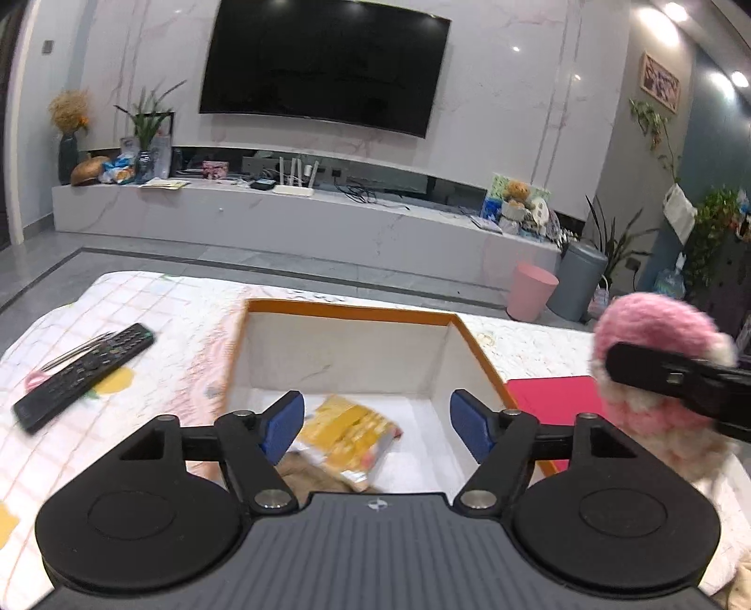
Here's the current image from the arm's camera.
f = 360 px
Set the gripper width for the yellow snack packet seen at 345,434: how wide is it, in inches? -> It's about 2.7 inches across.
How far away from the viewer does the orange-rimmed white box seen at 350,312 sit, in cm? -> 34.1 centimetres from the camera.
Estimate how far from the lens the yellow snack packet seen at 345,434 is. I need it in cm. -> Approximately 27.6 centimetres.
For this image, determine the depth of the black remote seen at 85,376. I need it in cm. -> About 29.2 centimetres from the camera.
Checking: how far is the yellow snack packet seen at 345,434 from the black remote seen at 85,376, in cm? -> 30.5 centimetres
